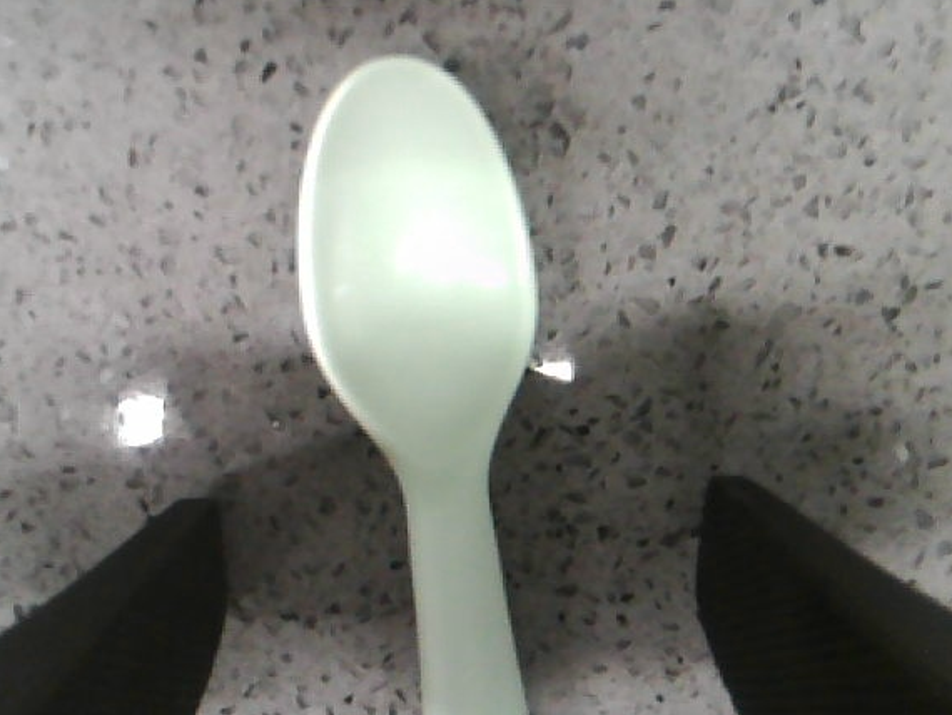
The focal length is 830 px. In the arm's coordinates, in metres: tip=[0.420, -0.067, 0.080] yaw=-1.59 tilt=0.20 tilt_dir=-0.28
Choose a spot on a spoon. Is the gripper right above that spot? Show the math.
Spoon: pixel (415, 251)
Where the gripper would land: (460, 540)
Offset right in the image: about -0.007 m
Offset up in the image: about 0.042 m
Image right, in the arm's axes = (cos(yaw), sin(yaw)) = (cos(-1.59), sin(-1.59)) = (-0.019, -1.000)
Image up, in the arm's axes = (-sin(yaw), cos(yaw)) = (1.000, -0.019)
Move = offset right * image right + offset up * image up = -0.007 * (-0.019, -1.000) + 0.042 * (1.000, -0.019) = (0.042, 0.006) m
Goal = tip + move = (0.420, -0.067) + (0.042, 0.006) = (0.462, -0.061) m
Distance to move = sqrt(0.042^2 + 0.006^2) = 0.042 m
Lined up (within 0.02 m)? 0.042 >= 0.02, so no
